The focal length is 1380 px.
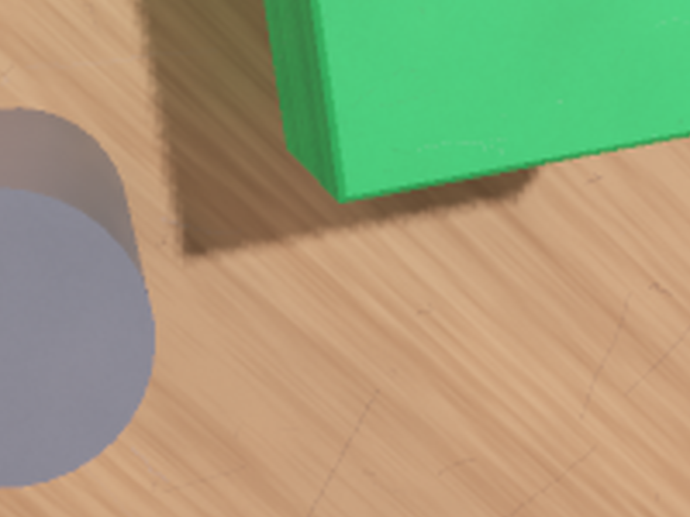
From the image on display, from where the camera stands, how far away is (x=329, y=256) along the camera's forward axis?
0.256 meters

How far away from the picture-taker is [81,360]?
0.568 ft

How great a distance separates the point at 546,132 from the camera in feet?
0.669

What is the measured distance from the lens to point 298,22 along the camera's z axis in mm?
208

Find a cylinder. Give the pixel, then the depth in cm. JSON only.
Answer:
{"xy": [1, 305], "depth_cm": 16.9}

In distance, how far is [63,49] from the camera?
0.779 feet

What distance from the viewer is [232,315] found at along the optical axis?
25.5 cm
